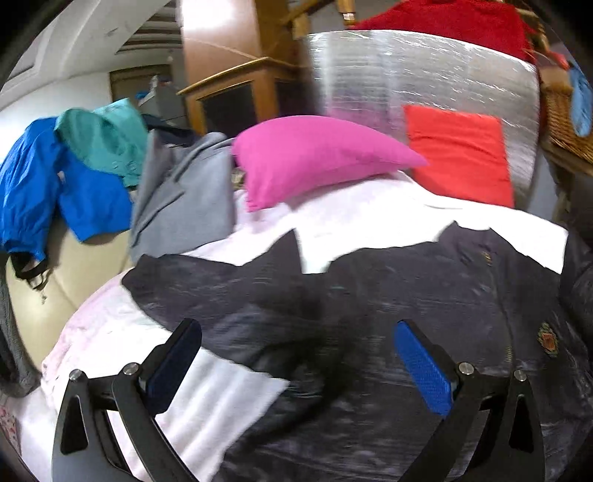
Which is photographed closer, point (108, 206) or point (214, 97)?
point (108, 206)

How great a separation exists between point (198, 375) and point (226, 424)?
0.071 metres

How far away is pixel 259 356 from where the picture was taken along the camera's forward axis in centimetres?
17.3

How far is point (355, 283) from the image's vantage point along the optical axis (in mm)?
245

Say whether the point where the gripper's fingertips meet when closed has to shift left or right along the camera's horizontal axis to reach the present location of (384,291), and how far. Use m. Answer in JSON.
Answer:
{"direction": "right", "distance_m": 0.093}

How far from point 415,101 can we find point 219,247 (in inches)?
33.56

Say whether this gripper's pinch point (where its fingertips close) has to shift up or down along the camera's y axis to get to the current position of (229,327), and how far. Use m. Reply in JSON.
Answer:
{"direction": "down", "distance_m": 0.034}

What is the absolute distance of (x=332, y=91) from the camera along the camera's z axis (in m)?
0.735

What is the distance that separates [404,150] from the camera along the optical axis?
16.15 inches

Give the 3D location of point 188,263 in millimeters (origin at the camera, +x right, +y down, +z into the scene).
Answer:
(-191, 16, 371)

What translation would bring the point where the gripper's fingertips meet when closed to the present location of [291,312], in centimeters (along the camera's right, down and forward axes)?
(-0.4, 1.7, 6.9)

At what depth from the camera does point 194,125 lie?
2.718ft

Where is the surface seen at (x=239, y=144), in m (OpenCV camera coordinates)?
(-0.137, -0.264, 0.490)

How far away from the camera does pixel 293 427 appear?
0.477ft

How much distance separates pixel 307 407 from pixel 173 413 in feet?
0.495

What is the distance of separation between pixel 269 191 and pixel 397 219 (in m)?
0.266

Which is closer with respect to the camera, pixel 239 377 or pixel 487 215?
pixel 239 377

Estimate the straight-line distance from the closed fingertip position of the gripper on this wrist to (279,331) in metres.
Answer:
0.062

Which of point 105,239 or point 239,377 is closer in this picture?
point 239,377

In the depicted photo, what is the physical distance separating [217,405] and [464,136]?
3.023 feet

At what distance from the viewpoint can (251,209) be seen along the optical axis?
1.299ft

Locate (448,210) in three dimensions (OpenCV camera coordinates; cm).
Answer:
(35.4, -10.1, 43.8)

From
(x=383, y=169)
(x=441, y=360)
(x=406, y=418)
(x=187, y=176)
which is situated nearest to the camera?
(x=441, y=360)

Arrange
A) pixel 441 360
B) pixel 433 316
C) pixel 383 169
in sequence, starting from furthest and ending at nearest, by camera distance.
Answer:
pixel 383 169, pixel 433 316, pixel 441 360

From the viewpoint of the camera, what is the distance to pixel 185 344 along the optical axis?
89mm

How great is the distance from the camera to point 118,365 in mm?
226

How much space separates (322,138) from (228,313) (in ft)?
1.133
